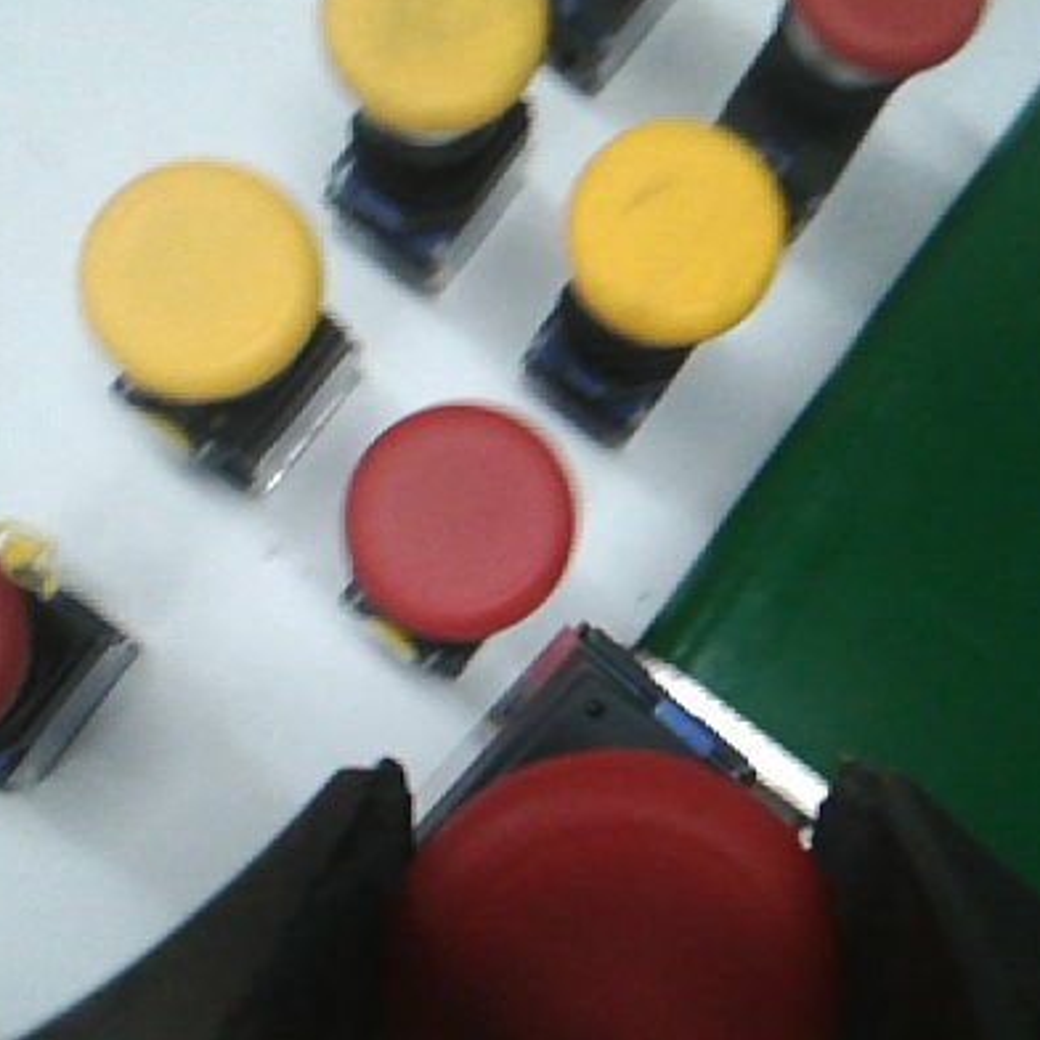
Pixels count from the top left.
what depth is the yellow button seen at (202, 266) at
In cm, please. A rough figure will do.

The camera is 21 cm from the yellow button seen at (202, 266).

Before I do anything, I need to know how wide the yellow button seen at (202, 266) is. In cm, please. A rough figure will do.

4 cm or so.

